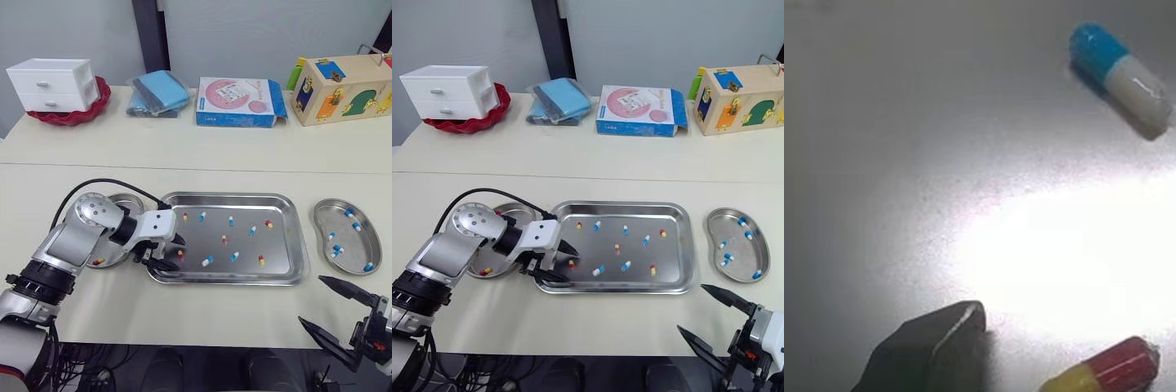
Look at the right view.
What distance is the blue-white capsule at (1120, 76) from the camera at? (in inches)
4.6 inches
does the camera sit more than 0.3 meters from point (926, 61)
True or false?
false
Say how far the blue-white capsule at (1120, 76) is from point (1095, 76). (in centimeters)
0.5 centimeters
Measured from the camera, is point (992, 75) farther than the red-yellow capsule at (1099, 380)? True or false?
true
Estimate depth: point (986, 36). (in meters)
0.134 meters
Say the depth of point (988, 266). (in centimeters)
11.6 centimeters
